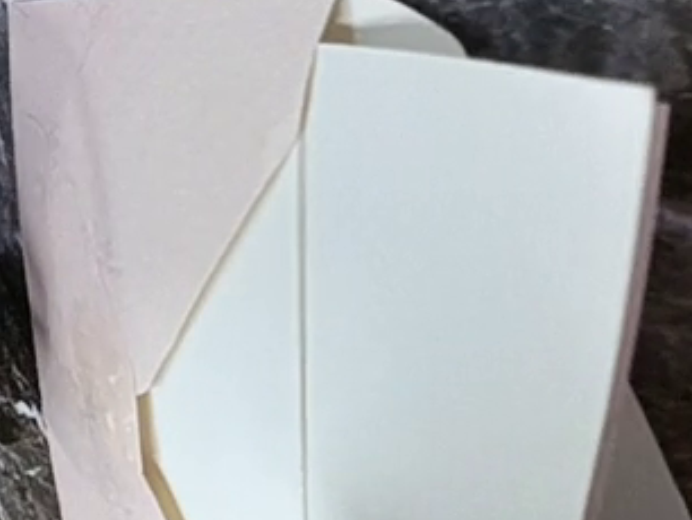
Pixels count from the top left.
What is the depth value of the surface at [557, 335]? Around 70 millimetres
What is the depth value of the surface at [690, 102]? Around 65 millimetres
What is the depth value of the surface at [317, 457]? Around 105 millimetres
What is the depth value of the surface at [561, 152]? Around 67 millimetres
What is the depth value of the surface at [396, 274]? Around 86 millimetres
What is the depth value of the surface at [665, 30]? Around 65 millimetres
